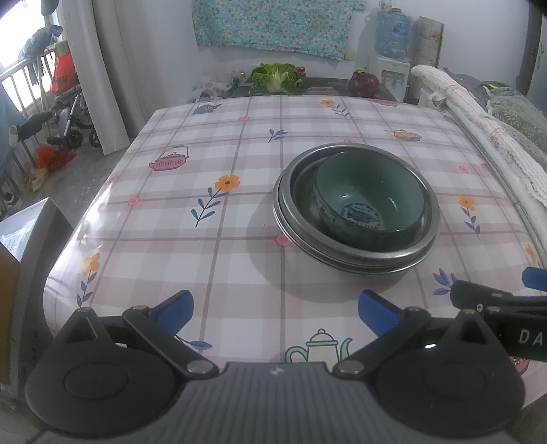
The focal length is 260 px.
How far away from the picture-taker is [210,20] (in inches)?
58.54

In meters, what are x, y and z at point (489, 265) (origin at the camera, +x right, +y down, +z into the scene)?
(0.276, 0.043, 0.241)

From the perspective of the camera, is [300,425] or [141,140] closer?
[300,425]

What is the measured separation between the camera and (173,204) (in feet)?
1.095

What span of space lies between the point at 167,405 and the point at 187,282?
0.735 feet

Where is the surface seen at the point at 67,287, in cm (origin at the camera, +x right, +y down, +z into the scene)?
(-27.5, 7.2, 24.7)

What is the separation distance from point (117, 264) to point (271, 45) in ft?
6.872

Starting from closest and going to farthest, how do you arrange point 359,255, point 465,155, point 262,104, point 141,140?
1. point 359,255
2. point 465,155
3. point 141,140
4. point 262,104

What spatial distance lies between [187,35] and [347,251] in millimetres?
2211

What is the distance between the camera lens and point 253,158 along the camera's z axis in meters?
0.391

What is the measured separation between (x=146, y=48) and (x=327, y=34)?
1.369 m

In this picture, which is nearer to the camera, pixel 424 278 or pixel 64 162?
pixel 424 278

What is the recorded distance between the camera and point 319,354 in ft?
0.669

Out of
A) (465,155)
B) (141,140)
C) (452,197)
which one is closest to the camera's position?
(452,197)

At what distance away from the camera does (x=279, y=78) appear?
663 mm

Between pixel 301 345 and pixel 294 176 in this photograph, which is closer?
pixel 301 345

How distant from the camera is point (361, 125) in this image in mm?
458

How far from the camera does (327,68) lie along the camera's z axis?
5.912ft

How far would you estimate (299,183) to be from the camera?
0.854ft

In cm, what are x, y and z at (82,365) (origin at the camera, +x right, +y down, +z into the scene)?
(-5.3, 3.7, 4.8)

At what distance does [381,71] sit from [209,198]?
6.315 feet

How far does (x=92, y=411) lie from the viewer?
0.113ft

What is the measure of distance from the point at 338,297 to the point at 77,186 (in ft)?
5.572
